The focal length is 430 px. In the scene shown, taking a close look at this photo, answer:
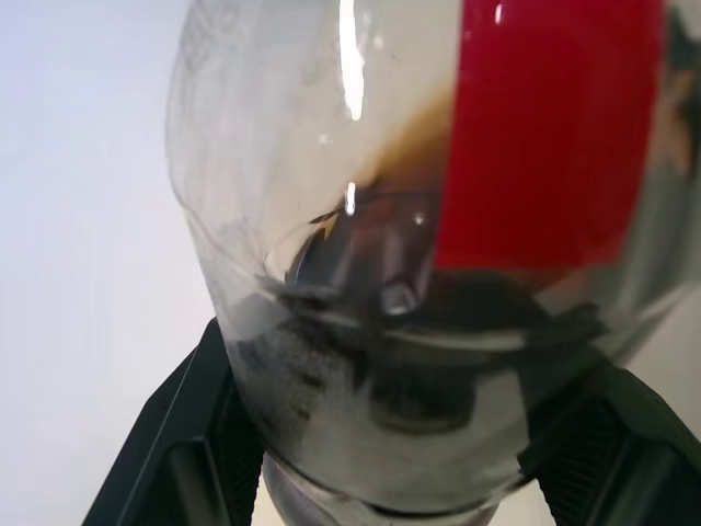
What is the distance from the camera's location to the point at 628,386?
2.93 inches

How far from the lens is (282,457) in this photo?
7.0 cm

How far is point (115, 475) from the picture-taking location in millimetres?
59

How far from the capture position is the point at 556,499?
0.076m

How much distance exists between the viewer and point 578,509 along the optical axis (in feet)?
0.230

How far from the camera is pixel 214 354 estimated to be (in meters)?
0.071

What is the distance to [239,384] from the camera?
0.068 m

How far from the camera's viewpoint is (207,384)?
6.6 centimetres

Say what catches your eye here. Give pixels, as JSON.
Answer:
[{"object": "drink", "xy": [439, 297]}]
